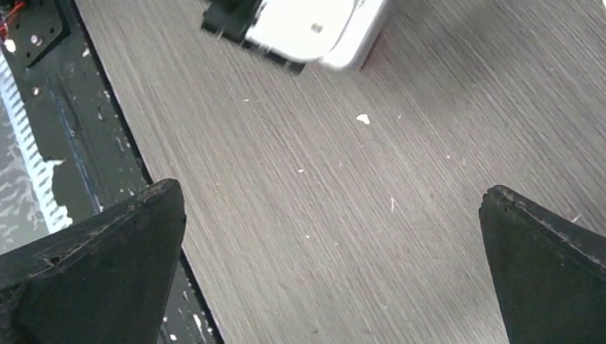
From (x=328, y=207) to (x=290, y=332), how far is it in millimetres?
97

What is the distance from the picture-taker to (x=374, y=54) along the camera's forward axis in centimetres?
36.7

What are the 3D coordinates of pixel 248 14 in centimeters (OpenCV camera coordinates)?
(-2.8, -8.4, 26.9)

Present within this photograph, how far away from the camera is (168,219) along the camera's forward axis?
0.142m

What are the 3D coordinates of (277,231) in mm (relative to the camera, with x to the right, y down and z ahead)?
(-19, 45, 398)

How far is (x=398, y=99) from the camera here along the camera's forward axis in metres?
0.357

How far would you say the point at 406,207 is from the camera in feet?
1.149

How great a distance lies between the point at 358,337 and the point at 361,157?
0.126 metres

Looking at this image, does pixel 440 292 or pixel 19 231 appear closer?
pixel 440 292

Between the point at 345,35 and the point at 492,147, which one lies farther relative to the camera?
the point at 492,147

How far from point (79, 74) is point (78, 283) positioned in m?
0.470

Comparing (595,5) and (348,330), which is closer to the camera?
(595,5)

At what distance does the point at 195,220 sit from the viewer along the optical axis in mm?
435

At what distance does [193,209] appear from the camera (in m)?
0.437

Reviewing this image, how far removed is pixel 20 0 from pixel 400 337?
0.508m

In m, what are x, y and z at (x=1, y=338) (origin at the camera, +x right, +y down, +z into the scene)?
(-0.042, 0.023, 0.075)

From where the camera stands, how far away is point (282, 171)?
398 mm

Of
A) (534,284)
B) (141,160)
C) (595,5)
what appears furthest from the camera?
(141,160)

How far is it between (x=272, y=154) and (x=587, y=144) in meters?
0.224

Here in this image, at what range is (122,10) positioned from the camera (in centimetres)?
49.4

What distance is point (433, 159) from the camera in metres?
0.343

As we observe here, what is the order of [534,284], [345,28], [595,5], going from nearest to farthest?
[534,284]
[345,28]
[595,5]

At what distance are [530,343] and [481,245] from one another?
222mm
